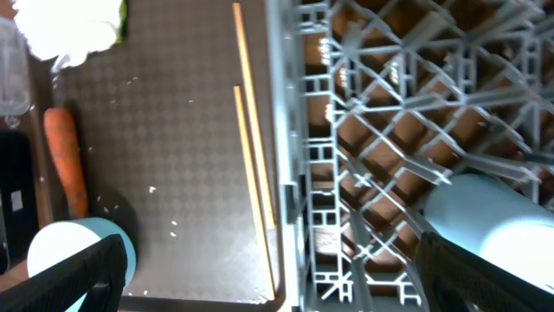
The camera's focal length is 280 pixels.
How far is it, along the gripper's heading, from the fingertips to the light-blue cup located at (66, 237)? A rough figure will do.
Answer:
Approx. 7 in.
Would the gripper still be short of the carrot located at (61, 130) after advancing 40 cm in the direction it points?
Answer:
nope
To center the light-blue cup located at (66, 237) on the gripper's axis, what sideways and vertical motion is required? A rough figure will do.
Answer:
You'd move 9 in left and 6 in down.
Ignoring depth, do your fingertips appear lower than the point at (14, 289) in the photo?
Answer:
Nope.
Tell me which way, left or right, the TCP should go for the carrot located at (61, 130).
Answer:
The answer is left.
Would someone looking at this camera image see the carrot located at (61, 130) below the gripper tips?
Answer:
Nope.
